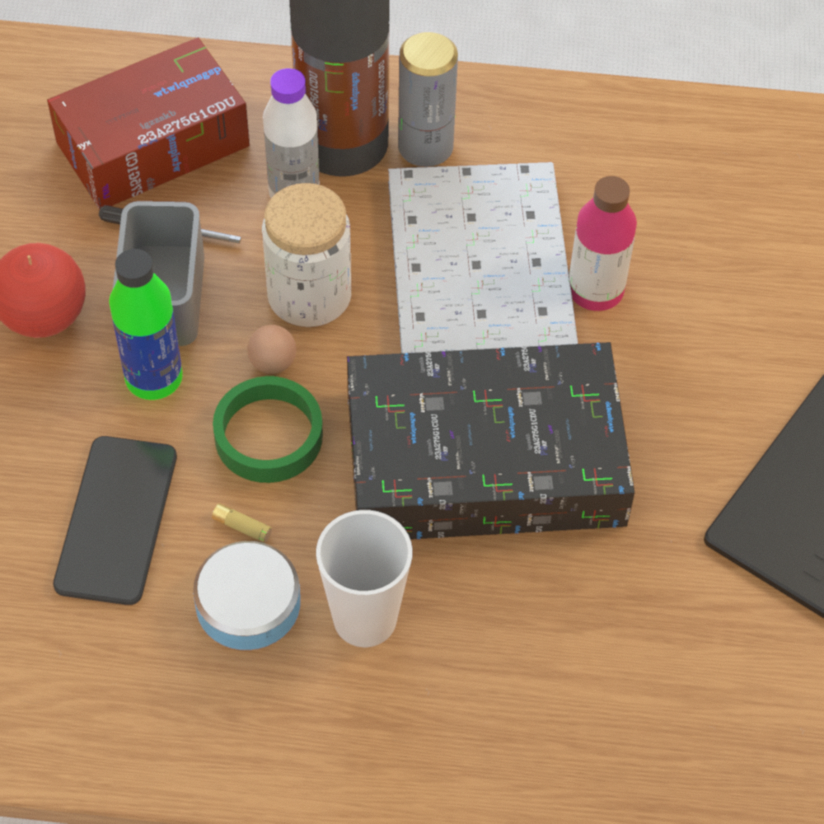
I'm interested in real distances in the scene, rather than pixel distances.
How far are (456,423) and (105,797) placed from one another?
16.24 inches

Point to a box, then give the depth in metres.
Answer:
(490,440), 1.563 metres

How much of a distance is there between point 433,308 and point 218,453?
23.4 cm

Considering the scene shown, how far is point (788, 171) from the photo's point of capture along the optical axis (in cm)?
179.9

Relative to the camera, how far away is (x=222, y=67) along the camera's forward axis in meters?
1.860

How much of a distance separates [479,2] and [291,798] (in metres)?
1.910

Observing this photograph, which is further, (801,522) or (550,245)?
(550,245)

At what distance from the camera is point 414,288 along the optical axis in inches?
66.71

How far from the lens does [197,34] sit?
3.042m

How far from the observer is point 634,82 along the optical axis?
6.094ft

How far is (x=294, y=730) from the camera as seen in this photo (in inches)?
58.45

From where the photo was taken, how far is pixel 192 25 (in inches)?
120.14

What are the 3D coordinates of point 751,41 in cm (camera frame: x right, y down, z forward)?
(54.8, -59.8, 305.2)

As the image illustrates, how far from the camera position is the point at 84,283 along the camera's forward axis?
1664 millimetres

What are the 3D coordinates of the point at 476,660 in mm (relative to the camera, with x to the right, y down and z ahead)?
(52, 200, 1520)

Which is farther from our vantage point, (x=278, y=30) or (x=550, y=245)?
(x=278, y=30)

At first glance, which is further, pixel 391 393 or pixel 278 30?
pixel 278 30

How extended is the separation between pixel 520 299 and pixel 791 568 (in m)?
0.342
